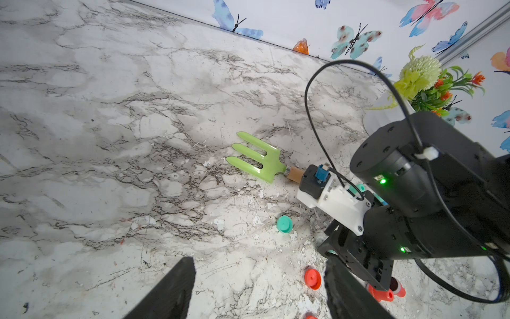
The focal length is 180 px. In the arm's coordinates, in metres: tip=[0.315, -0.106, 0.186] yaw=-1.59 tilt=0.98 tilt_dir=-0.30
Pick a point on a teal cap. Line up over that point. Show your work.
Teal cap: at (284, 224)
Where the gripper would land: (207, 260)
Offset right in the picture ~ 0.118 m
Offset up in the picture ~ 0.048 m
Picture right, in the arm's axes = (cos(yaw), sin(yaw)) = (cos(-1.59), sin(-1.59)) = (-0.019, -1.000)
Picture up, in the arm's axes = (-sin(yaw), cos(yaw)) = (1.000, -0.019)
Move = offset right * picture right + offset up * picture up = 0.118 * (-0.019, -1.000) + 0.048 * (1.000, -0.019) = (0.046, -0.119) m
New position = tip + move = (0.315, -0.106) + (0.046, -0.119) = (0.361, -0.225) m
Length of the move = sqrt(0.046**2 + (-0.119)**2) = 0.128 m
Already lined up (within 0.02 m)? 0.128 >= 0.02, so no
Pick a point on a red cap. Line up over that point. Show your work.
Red cap: at (312, 276)
Where the gripper would land: (207, 260)
Offset right in the picture ~ 0.164 m
Offset up in the picture ~ -0.023 m
Picture right, in the arm's axes = (cos(yaw), sin(yaw)) = (cos(-1.59), sin(-1.59)) = (-0.019, -1.000)
Picture up, in the arm's axes = (-sin(yaw), cos(yaw)) = (1.000, -0.019)
Move = offset right * picture right + offset up * picture up = 0.164 * (-0.019, -1.000) + (-0.023) * (1.000, -0.019) = (-0.026, -0.164) m
New position = tip + move = (0.315, -0.106) + (-0.026, -0.164) = (0.289, -0.270) m
Length of the move = sqrt((-0.026)**2 + (-0.164)**2) = 0.166 m
Already lined up (within 0.02 m)? 0.166 >= 0.02, so no
